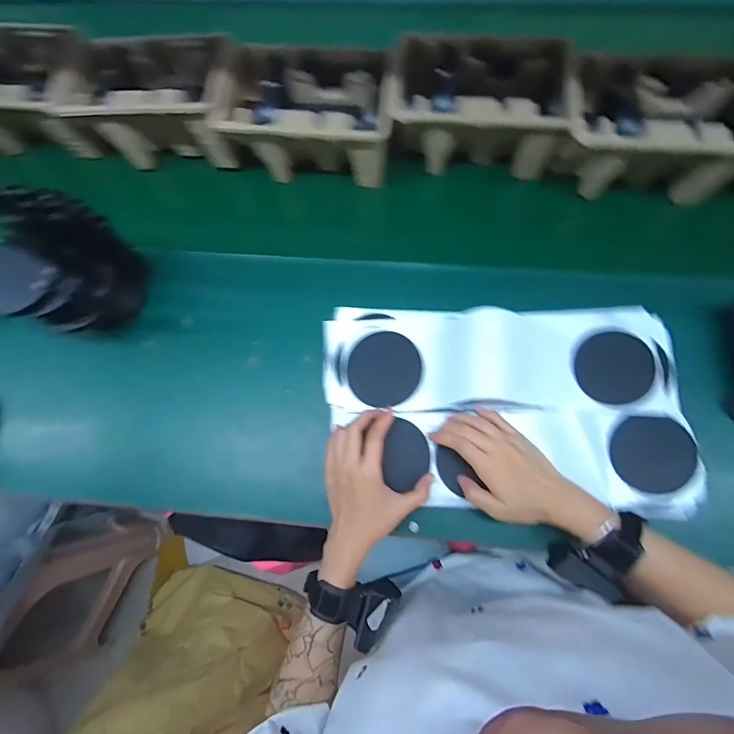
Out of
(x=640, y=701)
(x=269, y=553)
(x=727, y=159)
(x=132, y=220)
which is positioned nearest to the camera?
(x=640, y=701)

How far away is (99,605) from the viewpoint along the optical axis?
995mm

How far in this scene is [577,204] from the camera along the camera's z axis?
589mm

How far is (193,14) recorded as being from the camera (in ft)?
2.620

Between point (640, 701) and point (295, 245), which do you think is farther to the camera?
point (295, 245)

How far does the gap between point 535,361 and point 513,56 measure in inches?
16.62

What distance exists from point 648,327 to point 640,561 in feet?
0.884

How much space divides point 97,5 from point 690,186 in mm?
1090

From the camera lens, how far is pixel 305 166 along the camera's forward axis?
0.612 metres

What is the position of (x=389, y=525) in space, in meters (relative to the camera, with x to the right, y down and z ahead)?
(0.024, 0.169, 0.428)

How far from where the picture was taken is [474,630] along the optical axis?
0.335m

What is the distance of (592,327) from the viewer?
1.592ft

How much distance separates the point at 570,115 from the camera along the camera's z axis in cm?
47.8

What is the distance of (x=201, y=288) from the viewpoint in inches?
21.49

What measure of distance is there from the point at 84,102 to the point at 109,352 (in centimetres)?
33.2

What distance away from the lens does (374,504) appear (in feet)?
1.382

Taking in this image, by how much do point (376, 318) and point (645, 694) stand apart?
40.6 cm

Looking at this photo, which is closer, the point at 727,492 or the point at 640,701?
the point at 640,701

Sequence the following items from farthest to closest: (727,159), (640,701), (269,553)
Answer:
(269,553), (727,159), (640,701)

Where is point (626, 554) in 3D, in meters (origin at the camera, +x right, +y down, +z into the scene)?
(0.249, 0.180, 0.384)

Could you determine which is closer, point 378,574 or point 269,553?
point 378,574

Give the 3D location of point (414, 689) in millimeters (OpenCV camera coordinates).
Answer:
(33, 220, 273)

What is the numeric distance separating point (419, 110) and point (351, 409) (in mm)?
383
